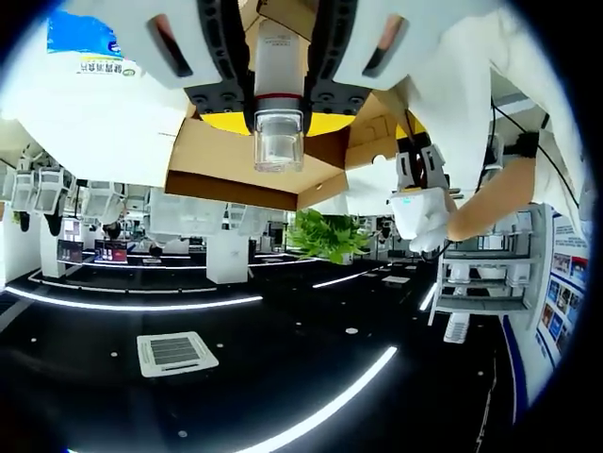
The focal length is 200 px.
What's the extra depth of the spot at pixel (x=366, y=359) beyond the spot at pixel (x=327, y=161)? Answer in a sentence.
The spot at pixel (x=366, y=359) is farther from the camera than the spot at pixel (x=327, y=161) by 187.2 cm.
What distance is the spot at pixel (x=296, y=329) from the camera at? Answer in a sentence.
Relative to the camera, the spot at pixel (x=296, y=329) sits at a depth of 310.5 cm.
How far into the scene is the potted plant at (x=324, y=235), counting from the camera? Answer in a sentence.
The depth at the potted plant at (x=324, y=235) is 81.0 cm.
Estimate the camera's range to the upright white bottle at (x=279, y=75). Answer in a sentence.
In camera coordinates, the upright white bottle at (x=279, y=75) has a depth of 8.7 cm.
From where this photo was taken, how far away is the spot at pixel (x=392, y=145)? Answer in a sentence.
The camera is separated from the spot at pixel (x=392, y=145) by 27.8 cm.
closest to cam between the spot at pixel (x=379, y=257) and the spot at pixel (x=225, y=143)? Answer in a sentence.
Out of the spot at pixel (x=379, y=257) and the spot at pixel (x=225, y=143), closest to the camera is the spot at pixel (x=225, y=143).
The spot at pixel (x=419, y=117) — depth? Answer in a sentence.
Looking through the camera, the spot at pixel (x=419, y=117) is about 26.9 cm away.
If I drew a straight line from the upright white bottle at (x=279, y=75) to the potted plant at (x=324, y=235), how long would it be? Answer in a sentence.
A straight line from the upright white bottle at (x=279, y=75) to the potted plant at (x=324, y=235) would be 75.3 cm long.
